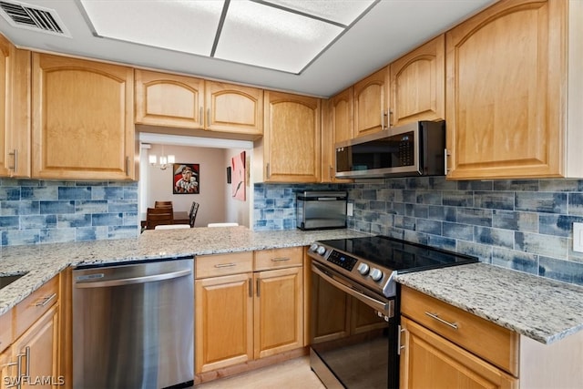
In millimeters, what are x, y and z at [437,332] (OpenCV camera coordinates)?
(597, 565, 1130)

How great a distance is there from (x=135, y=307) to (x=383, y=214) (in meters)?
1.83

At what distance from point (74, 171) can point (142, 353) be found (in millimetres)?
1183

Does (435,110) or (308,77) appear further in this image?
(308,77)

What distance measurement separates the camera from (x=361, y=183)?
97.4 inches

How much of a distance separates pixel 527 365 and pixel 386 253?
0.84m

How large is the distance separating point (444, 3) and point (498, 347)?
1400mm

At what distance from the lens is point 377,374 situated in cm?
136

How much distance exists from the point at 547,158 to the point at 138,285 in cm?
203

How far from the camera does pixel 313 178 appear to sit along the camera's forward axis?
2.44 metres

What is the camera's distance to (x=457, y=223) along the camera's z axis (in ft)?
5.50

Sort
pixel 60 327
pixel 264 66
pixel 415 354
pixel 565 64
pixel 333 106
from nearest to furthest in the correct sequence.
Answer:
pixel 565 64, pixel 415 354, pixel 60 327, pixel 264 66, pixel 333 106

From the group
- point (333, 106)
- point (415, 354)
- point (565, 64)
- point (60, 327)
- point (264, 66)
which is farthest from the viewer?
point (333, 106)

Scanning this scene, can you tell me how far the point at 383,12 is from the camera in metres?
1.30

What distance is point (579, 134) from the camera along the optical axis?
1.01 meters

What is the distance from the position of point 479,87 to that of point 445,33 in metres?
0.39

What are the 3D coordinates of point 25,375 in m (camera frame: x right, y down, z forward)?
(-1.05, 0.72, 1.10)

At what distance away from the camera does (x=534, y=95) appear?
109 cm

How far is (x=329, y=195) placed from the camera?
2543 mm

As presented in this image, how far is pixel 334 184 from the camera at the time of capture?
9.26 feet

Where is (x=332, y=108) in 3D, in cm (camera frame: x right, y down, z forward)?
(36, -76, 245)

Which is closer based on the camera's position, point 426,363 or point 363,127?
point 426,363

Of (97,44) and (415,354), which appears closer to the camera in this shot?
(415,354)
